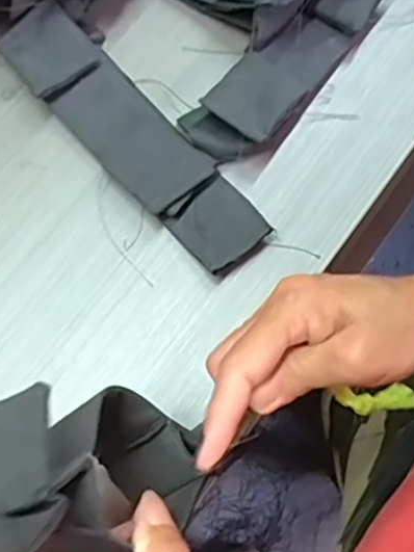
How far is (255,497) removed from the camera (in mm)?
1052

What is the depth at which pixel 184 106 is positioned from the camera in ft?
1.367

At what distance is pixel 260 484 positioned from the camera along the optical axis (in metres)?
1.058

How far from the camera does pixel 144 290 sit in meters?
0.384

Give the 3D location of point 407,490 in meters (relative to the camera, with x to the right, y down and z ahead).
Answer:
(0.118, 0.126, 0.376)

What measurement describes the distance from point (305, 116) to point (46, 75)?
15.6cm

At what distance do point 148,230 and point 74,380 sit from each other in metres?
0.096

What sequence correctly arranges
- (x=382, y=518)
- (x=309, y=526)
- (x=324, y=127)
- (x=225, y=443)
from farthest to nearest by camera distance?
(x=309, y=526)
(x=324, y=127)
(x=382, y=518)
(x=225, y=443)

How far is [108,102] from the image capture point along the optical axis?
406 millimetres

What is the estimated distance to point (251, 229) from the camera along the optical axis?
1.248 ft

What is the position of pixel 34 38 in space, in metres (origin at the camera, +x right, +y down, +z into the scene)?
(-0.102, -0.141, 0.410)

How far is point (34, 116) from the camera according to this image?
1.373 feet

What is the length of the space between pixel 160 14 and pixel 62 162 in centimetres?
12.0

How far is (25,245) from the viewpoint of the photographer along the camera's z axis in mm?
396

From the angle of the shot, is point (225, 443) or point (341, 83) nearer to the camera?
point (225, 443)

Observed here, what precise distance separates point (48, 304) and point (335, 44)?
23.7 centimetres

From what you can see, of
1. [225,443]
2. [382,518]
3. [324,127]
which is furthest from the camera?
[324,127]

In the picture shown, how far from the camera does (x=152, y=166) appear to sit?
389 mm

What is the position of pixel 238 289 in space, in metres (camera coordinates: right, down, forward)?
(0.019, 0.008, 0.382)

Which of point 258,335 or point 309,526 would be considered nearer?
point 258,335

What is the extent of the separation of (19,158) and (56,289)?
3.49 inches

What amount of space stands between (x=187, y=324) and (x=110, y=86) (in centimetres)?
15.3

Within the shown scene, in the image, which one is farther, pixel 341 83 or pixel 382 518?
pixel 341 83
